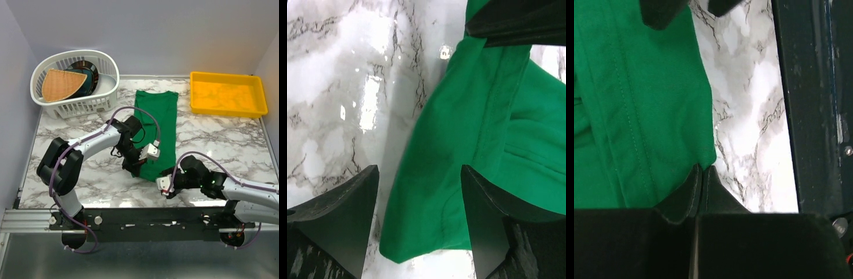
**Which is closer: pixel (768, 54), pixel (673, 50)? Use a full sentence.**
Of pixel (768, 54) and pixel (673, 50), the camera is closer to pixel (673, 50).

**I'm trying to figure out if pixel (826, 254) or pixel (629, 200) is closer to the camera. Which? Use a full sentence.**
For pixel (826, 254) versus pixel (629, 200), closer to the camera is pixel (826, 254).

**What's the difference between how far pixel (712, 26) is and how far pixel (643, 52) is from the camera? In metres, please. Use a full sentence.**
The distance from the camera to pixel (712, 26) minus the distance to pixel (643, 52) comes out to 0.053 meters.

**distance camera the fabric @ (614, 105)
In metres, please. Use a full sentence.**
From the viewpoint of this photo, the fabric @ (614, 105) is 0.137 meters away.

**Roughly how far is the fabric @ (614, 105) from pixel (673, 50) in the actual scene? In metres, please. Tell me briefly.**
Going straight from the fabric @ (614, 105) to pixel (673, 50) covers 0.050 meters.

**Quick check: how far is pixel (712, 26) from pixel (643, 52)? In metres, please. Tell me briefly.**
distance from pixel (712, 26) to pixel (643, 52) is roughly 0.080 meters

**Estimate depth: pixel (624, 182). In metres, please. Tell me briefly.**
The z-distance from the camera to pixel (624, 182) is 0.139 meters.

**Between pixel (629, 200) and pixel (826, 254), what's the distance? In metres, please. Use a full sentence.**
The segment joining pixel (629, 200) and pixel (826, 254) has a length of 0.130 meters.

